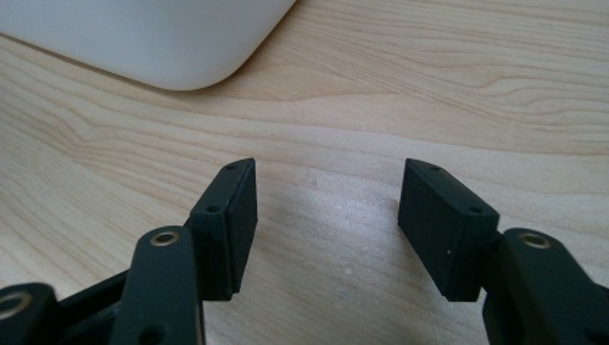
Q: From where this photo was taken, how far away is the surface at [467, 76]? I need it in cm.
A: 13.6
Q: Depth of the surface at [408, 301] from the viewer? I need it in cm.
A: 9.6
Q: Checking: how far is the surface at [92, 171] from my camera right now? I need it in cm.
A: 13.2
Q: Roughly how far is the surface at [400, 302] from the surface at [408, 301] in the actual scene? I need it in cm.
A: 0.3
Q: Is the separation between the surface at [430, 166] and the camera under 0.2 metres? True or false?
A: True.
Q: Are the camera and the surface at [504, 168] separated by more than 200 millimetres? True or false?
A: False.
